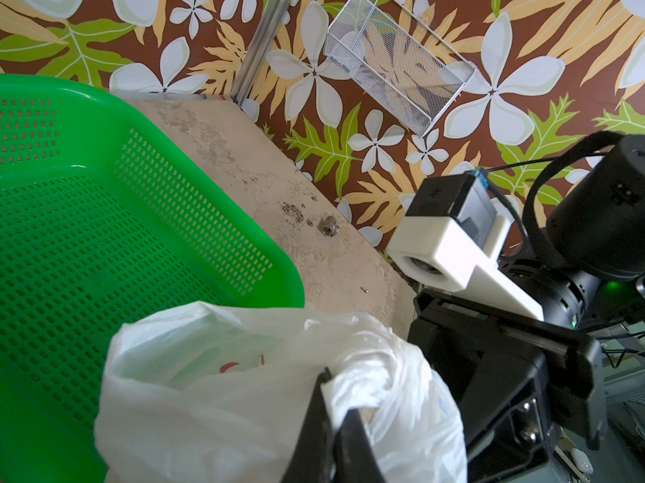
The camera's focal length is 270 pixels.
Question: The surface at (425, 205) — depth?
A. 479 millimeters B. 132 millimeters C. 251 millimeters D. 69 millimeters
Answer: B

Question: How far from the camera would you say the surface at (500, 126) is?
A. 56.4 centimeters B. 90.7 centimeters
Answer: A

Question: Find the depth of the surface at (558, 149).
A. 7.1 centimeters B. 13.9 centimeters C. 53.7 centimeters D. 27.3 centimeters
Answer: C

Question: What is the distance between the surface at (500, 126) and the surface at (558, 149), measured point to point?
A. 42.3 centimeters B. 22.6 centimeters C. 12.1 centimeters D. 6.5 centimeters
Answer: C

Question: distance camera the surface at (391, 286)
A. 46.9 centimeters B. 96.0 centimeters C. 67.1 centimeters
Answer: C

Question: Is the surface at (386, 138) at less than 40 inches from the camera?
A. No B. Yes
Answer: B

